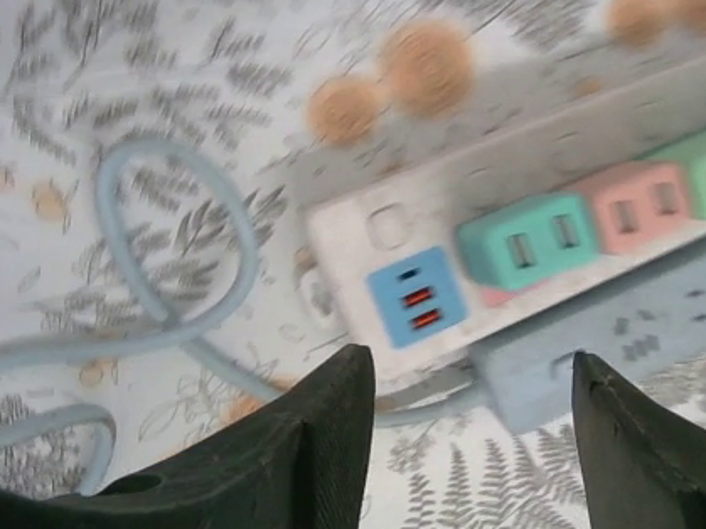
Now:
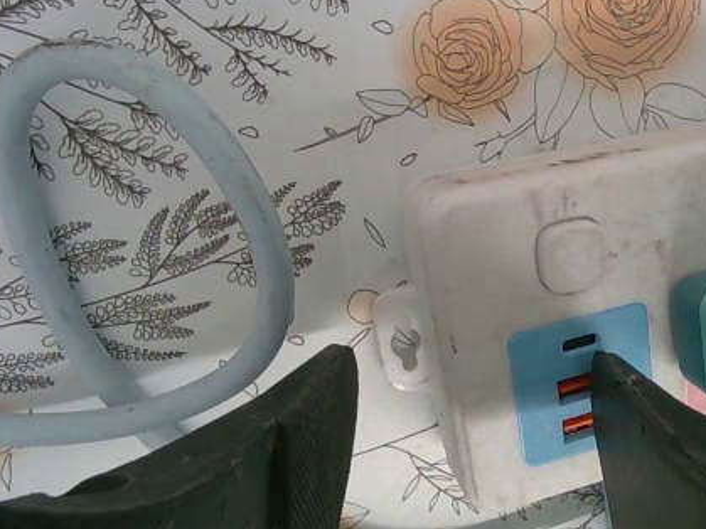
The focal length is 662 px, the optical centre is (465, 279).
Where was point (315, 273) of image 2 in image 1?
[276, 239]
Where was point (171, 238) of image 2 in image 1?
[193, 228]
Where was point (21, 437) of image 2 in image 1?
[120, 351]
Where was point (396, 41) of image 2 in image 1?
[303, 108]
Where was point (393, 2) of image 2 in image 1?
[298, 88]
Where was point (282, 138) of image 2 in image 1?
[247, 168]
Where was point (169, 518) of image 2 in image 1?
on the gripper
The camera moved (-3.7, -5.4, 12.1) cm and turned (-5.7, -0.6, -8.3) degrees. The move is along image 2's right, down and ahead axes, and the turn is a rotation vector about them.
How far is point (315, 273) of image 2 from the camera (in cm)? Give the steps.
Match in image 1: (276, 239)
Lens distortion: small
Without the rotation = (276, 239) rotated by (5.7, 0.6, 8.3) degrees = (294, 146)
Shift in y = 146 - 273 = -127 px
Pixels from centre = 146 - 279 = -133 px
Depth = (focal length · move down - pixels from centre · move ahead) / shift = (662 · (-5.4) - (-133) · 12.1) / (-127) = (-3574.8 - (-1609.3)) / (-127) = -1965.5 / (-127) = 15.5 cm
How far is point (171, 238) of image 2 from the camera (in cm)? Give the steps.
Match in image 1: (193, 228)
Lens distortion: small
Without the rotation = (193, 228) rotated by (5.7, 0.6, 8.3) degrees = (212, 123)
Shift in y = 123 - 238 = -115 px
Pixels from centre = 123 - 279 = -156 px
Depth = (focal length · move down - pixels from centre · move ahead) / shift = (662 · (-5.4) - (-156) · 12.1) / (-115) = (-3574.8 - (-1887.6)) / (-115) = -1687.2 / (-115) = 14.7 cm
